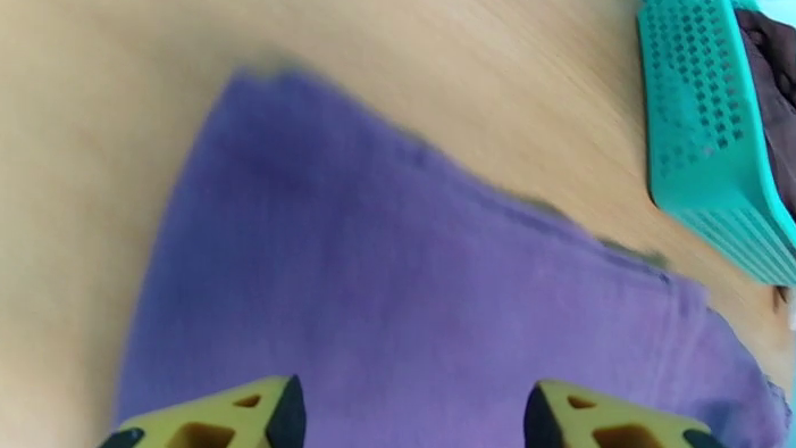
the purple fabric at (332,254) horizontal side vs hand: left
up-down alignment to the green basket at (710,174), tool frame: 37 millimeters down
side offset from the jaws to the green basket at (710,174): 181 millimeters to the right
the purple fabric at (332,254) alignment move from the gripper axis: 34 millimeters to the left and 22 millimeters down
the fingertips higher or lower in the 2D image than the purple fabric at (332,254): lower
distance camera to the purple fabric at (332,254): 172 millimeters
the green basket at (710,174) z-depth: 259 millimeters
